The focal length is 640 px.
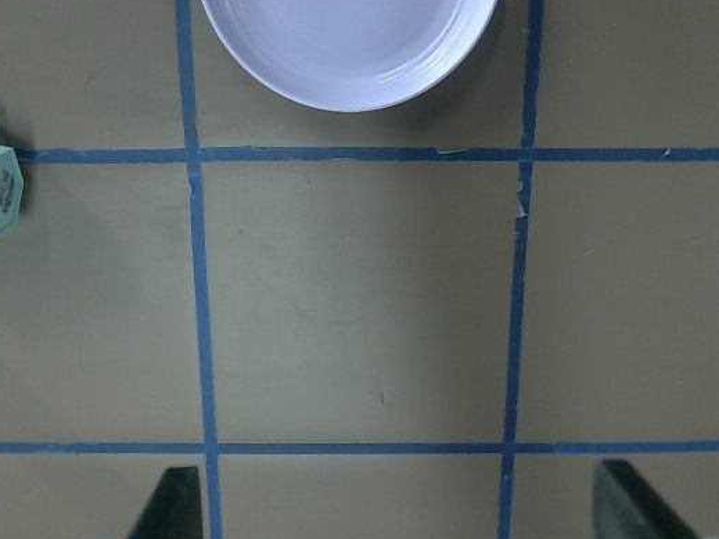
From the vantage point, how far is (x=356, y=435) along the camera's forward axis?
20.79 inches

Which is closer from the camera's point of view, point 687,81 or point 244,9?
point 244,9

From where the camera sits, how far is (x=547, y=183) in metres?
0.476

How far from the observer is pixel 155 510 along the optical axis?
0.413 ft

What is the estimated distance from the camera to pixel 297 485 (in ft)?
1.768

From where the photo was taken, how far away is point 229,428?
0.524 metres

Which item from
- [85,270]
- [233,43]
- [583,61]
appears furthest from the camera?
[85,270]

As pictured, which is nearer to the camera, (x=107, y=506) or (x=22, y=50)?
(x=22, y=50)

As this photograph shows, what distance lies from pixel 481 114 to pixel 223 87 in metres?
0.185

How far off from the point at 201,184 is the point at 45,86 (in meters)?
0.128

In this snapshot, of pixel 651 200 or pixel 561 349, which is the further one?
pixel 561 349

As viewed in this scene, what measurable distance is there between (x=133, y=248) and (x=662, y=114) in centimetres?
40.1

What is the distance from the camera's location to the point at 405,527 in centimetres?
55.2

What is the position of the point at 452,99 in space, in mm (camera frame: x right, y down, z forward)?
(66, -122, 457)

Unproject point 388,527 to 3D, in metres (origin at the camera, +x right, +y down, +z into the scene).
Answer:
(0.024, 0.218, 0.552)

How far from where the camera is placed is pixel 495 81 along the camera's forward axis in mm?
454

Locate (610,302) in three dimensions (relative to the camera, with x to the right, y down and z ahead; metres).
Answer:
(0.193, 0.025, 0.503)

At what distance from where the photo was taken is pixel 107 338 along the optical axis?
19.68 inches

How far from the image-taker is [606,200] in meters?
0.481

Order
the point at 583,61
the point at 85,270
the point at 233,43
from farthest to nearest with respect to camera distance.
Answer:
the point at 85,270
the point at 583,61
the point at 233,43

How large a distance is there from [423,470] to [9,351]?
1.133 ft

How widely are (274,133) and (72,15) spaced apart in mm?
160

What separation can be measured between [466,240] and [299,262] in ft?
0.416
